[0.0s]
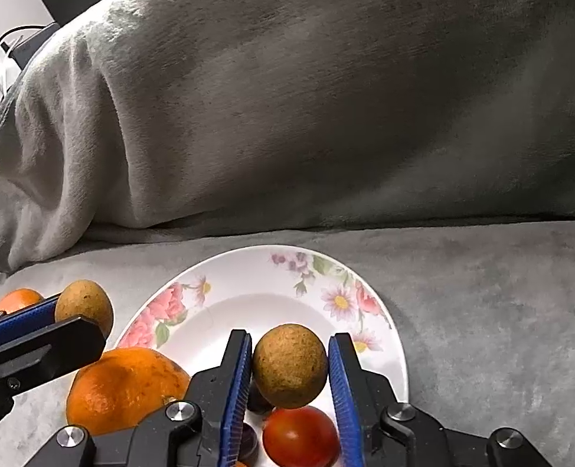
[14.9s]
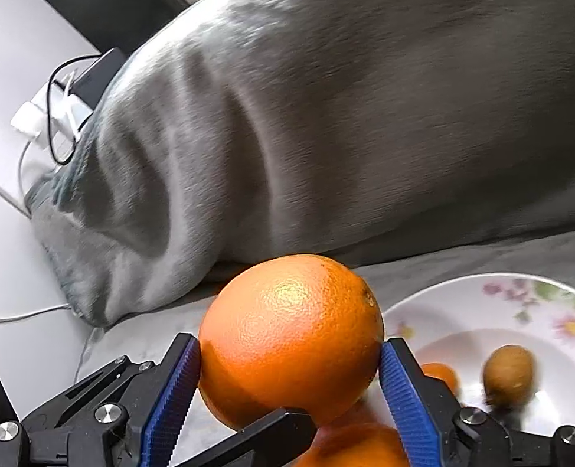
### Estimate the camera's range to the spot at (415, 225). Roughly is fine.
Around 214 mm.

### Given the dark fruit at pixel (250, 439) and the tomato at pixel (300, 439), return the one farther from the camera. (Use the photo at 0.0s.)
The dark fruit.

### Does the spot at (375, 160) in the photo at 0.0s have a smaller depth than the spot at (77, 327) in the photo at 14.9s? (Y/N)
Y.

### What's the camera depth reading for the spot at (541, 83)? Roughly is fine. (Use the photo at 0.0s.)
Around 127 mm.

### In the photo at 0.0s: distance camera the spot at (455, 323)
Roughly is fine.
Around 166 mm.

